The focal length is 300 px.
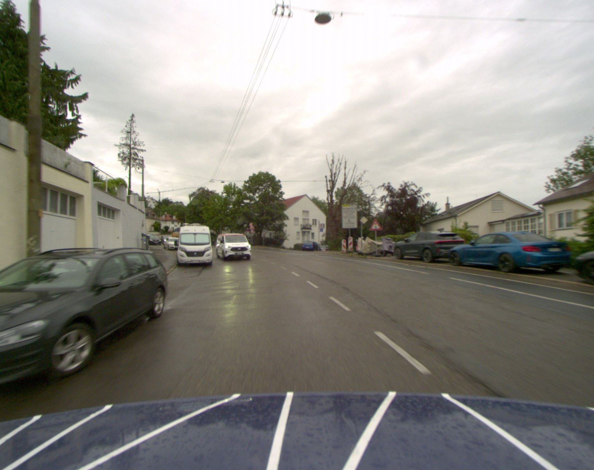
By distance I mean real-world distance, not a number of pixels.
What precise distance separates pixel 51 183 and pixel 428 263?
51.5 feet

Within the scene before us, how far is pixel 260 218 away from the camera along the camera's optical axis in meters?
48.7

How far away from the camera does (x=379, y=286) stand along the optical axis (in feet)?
32.0

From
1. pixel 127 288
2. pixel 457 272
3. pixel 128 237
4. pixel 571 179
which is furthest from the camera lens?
pixel 571 179

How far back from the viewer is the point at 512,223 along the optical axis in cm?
3125

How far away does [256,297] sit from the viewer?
8661 mm

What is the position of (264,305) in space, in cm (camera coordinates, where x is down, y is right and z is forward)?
(177, -84, 761)

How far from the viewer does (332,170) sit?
37.6 meters

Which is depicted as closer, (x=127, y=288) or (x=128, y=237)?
(x=127, y=288)

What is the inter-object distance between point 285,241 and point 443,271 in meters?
43.6

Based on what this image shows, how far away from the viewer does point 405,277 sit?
11.8 metres

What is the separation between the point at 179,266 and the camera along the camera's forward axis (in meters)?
17.9

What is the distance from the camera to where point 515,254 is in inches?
398

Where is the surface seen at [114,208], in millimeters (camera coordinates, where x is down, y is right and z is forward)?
(-1230, -8495, 13920)

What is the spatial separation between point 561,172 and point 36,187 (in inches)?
1615

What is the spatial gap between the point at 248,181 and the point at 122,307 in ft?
158

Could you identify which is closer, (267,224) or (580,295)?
(580,295)

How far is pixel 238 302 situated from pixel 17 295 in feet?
14.8

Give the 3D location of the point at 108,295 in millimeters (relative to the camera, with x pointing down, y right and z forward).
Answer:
(853, -2674, 4208)

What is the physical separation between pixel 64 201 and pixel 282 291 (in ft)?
26.9

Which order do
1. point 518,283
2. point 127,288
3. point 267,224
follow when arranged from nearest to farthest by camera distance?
point 127,288 < point 518,283 < point 267,224

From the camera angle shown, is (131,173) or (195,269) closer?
(195,269)

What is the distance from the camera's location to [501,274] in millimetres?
11114
